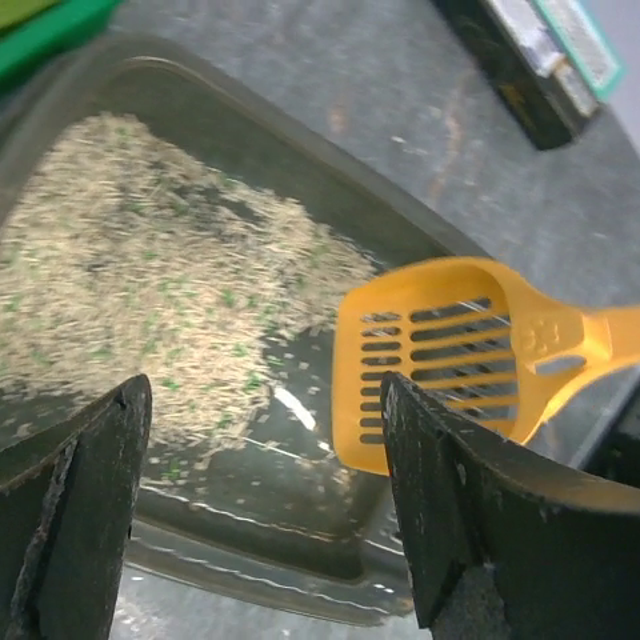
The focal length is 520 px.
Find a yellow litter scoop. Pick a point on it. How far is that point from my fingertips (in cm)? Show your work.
Where the fingertips would meet: pixel (264, 389), depth ≈ 14.9 cm
Yellow litter scoop: pixel (506, 352), depth ≈ 20.7 cm
Ahead = object depth − fingertip depth = 20.7 − 14.9 = 5.8 cm
Right of the fingertips ≈ 9.5 cm
Down from the fingertips ≈ -0.7 cm
Total distance = √(ahead² + right² + down²) = √(5.8² + 9.5² + (-0.7)²) = 11.2 cm
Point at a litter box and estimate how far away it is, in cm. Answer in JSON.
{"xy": [274, 527], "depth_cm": 36.3}
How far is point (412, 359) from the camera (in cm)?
25.7
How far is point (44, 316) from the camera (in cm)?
31.3
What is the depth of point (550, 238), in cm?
47.6
